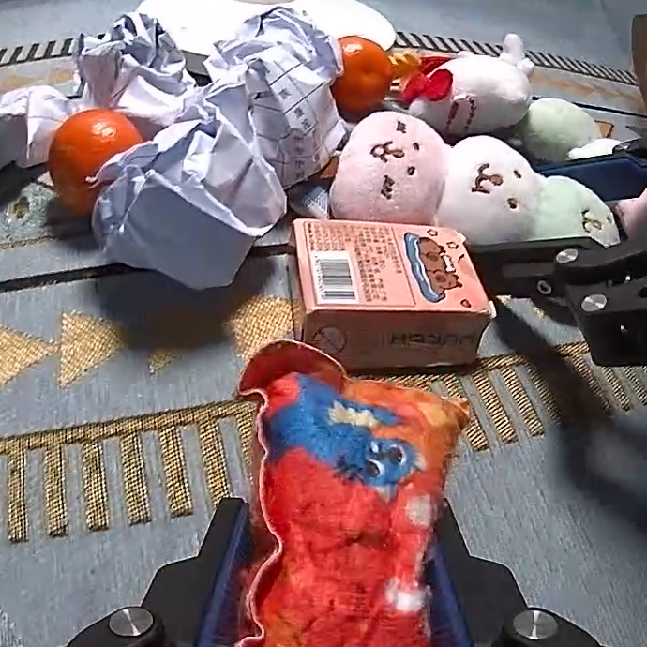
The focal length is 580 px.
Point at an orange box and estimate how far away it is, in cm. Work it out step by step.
Pixel: (384, 296)
Endpoints: (294, 294), (487, 294)
Size in pixels = 487 - 294 = 193 px
Actual size ≈ 5.8 cm
Depth = focal length × actual size / size in pixels = 580 × 5.8 / 193 = 17.4 cm
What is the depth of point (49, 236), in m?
0.185
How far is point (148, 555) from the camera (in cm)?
12.8
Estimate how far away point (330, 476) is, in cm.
10.4
